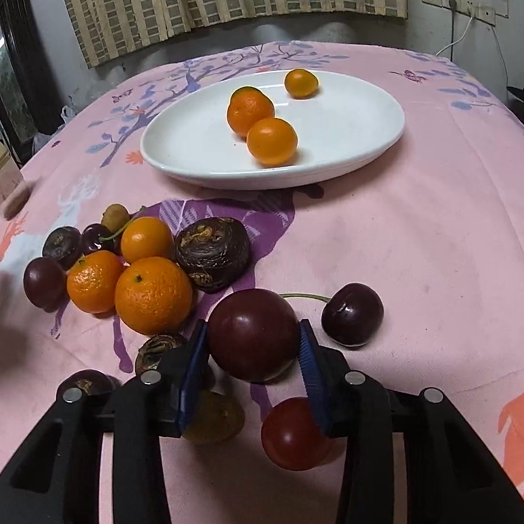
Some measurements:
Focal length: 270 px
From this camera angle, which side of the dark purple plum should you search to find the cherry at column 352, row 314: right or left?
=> right
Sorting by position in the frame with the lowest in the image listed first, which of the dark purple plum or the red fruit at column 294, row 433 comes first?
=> the red fruit
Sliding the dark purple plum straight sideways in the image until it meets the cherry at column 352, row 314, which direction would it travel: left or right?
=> right
